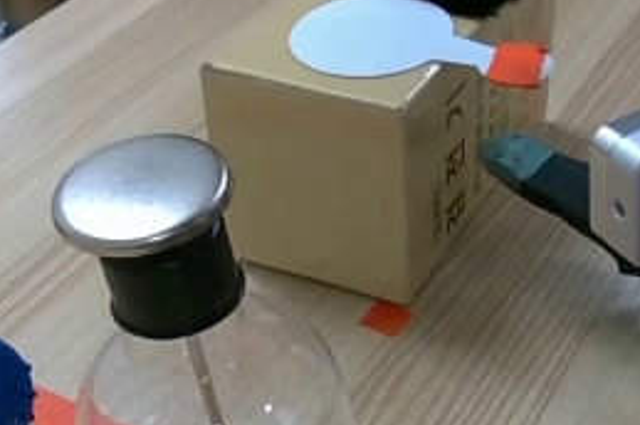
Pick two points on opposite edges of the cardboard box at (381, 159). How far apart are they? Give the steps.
Actual size ≈ 13.4 cm
Opposite edges: (262, 15), (450, 241)
Apparent size = √((450 - 262)² + (241 - 15)²) = 294 px
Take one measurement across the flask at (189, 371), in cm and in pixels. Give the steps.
Actual size ≈ 7.9 cm
Opposite edges: (83, 387), (327, 352)
Apparent size = √((327 - 83)² + (387 - 352)²) = 246 px
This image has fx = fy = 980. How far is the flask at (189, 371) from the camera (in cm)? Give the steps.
Distance from the camera = focal length × actual size / apparent size = 980 × 7.9 / 246 = 31.5 cm
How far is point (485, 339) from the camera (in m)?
0.427
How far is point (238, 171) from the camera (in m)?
0.441
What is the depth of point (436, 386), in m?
0.410
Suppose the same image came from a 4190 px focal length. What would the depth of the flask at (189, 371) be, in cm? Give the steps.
Distance from the camera = focal length × actual size / apparent size = 4190 × 7.9 / 246 = 134.6 cm
